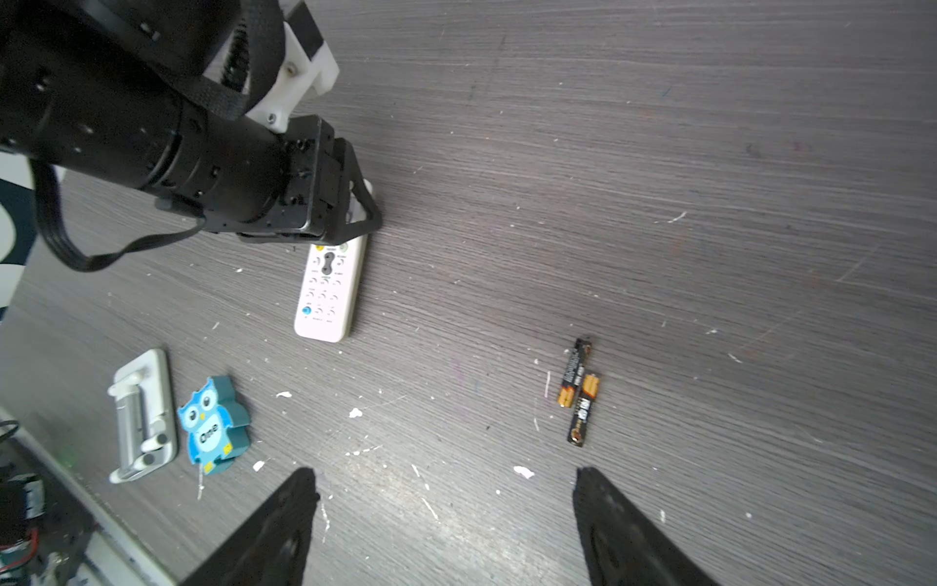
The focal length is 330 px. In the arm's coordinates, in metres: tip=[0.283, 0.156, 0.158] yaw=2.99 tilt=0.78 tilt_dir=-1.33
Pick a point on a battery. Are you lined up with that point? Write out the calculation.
Battery: at (590, 383)
Where the gripper would land if it went straight down: (518, 424)
Gap right in the image ≈ 0.049 m
Gap up in the image ≈ 0.026 m
Image right, in the arm's axes = (cos(yaw), sin(yaw)) = (cos(2.99), sin(2.99)) = (-0.989, 0.151)
Image up, in the arm's axes = (-sin(yaw), cos(yaw)) = (-0.151, -0.989)
Move = gap right * image right + gap up * image up = 0.049 * (-0.989, 0.151) + 0.026 * (-0.151, -0.989) = (-0.052, -0.018) m
New position = tip + move = (0.283, 0.156) + (-0.052, -0.018) = (0.231, 0.138) m
Distance to move = sqrt((-0.052)^2 + (-0.018)^2) = 0.055 m
Lined up (within 0.02 m)? 0.055 >= 0.02, so no
